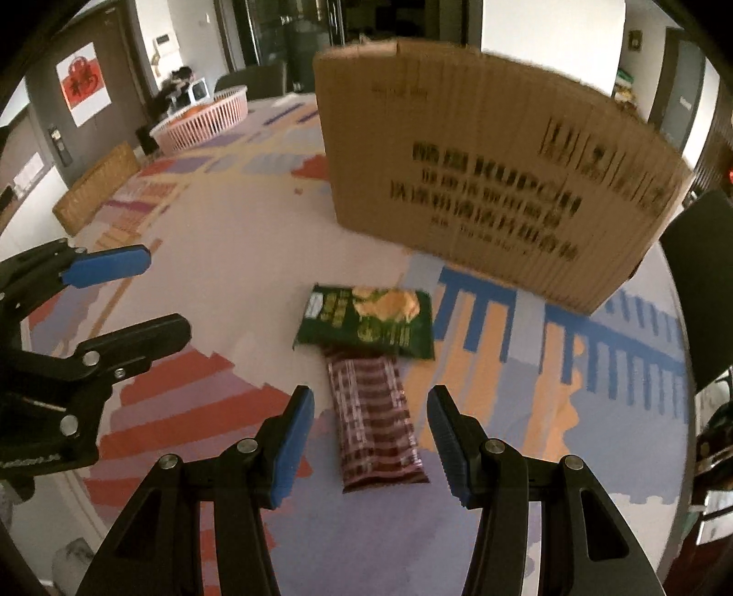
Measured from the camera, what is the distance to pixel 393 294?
0.189 meters

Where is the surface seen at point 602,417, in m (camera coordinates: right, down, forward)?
(0.165, 0.072, 0.140)

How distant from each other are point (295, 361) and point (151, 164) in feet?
2.230

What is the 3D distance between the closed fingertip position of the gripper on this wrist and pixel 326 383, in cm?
5.2

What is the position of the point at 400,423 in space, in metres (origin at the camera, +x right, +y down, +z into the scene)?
(0.016, 0.060, 0.149)

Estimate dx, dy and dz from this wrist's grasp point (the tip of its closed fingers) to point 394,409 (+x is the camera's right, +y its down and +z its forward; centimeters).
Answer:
(1.2, 1.7, 2.4)

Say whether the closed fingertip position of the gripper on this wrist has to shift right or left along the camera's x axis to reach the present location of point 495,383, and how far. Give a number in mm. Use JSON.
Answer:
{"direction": "right", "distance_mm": 78}

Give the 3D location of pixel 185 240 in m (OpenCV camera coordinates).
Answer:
(-0.210, -0.086, 0.262)

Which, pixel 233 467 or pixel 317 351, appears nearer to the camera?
pixel 233 467

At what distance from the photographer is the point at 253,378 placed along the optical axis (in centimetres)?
17.6

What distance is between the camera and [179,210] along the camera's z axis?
0.987 ft

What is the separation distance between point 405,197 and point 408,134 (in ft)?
0.162

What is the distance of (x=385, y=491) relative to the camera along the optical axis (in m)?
0.136

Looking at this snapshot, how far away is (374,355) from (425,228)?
10.0 centimetres

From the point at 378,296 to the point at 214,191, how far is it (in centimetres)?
29.4

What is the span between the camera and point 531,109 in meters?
0.092

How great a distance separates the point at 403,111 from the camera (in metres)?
0.127

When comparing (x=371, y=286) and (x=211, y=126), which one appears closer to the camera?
(x=371, y=286)

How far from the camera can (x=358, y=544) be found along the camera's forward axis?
0.391 ft

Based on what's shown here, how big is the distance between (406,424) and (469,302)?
100 mm

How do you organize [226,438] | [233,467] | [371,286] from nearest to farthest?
[233,467] → [226,438] → [371,286]

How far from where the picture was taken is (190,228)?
273mm

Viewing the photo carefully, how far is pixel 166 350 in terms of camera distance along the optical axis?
9.8 cm

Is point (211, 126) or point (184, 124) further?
point (211, 126)

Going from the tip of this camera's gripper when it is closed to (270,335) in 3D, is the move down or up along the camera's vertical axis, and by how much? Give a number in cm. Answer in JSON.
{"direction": "up", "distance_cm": 2.2}

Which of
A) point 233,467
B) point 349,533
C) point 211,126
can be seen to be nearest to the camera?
point 233,467

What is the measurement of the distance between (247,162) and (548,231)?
1.295ft
